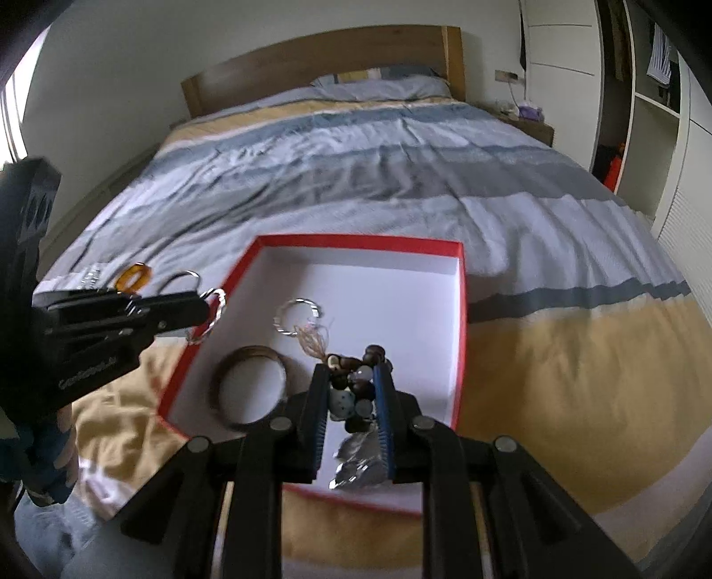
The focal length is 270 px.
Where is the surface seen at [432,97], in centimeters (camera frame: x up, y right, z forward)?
(101.8, 40.2, 105.6)

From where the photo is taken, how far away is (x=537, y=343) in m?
0.177

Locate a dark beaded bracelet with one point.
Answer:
[356,370]

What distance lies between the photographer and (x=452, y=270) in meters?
0.238

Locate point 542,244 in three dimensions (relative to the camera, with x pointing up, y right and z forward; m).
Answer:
(0.061, 0.210, 0.246)

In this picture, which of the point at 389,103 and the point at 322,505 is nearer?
the point at 322,505

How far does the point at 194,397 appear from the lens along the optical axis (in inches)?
7.59

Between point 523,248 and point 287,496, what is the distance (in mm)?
306

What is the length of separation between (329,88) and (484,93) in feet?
3.354

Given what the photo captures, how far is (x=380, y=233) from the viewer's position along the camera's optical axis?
0.298 metres

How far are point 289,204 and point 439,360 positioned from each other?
0.312 m

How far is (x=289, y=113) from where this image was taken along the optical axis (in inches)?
41.83

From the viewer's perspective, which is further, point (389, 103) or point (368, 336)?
point (389, 103)

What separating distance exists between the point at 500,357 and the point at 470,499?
158 millimetres

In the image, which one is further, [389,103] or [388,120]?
[389,103]

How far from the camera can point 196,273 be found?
1.035 feet

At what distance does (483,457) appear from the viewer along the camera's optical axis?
64 millimetres

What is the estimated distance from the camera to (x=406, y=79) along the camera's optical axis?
1.091 m

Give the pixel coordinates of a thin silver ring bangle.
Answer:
(296,316)

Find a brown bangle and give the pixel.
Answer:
[249, 383]
